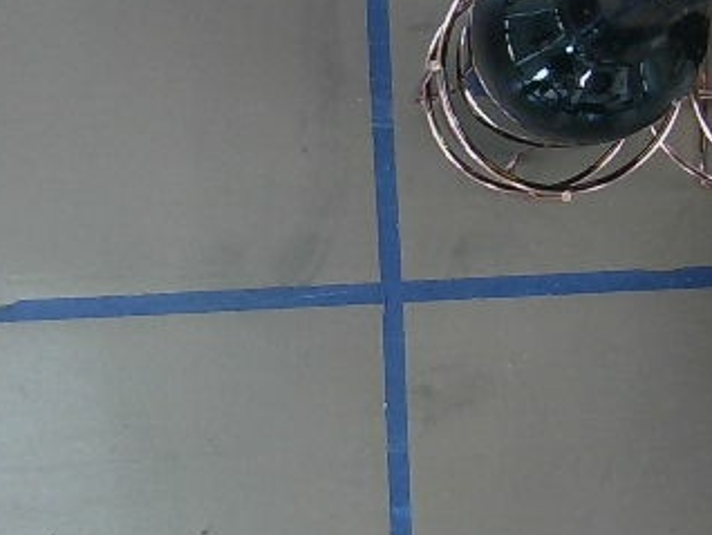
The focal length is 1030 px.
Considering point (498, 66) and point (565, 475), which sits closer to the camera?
point (498, 66)

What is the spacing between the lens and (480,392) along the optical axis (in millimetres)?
481

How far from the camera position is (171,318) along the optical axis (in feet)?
1.570

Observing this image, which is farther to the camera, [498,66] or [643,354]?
[643,354]

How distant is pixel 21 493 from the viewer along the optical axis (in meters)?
0.485

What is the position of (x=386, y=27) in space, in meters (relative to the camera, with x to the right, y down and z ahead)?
(0.014, -0.109, 0.469)

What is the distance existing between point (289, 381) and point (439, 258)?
0.295 feet

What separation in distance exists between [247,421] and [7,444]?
0.371 feet

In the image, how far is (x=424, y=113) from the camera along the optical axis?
472 millimetres

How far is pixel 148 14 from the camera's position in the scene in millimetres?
468

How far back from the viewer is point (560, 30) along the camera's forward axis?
290 millimetres

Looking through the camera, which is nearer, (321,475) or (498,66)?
(498,66)

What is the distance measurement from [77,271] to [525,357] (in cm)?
21.1

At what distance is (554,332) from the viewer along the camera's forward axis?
0.479 meters

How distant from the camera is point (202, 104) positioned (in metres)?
0.471

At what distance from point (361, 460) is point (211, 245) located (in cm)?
12.2

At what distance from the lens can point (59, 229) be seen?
0.476 meters

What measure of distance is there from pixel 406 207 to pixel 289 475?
0.137m

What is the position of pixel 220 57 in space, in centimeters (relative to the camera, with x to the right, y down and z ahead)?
(-6.2, -9.6, 47.0)

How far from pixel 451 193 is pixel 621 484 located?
0.517ft

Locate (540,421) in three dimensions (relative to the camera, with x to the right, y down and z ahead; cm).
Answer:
(8.6, 7.2, 48.2)
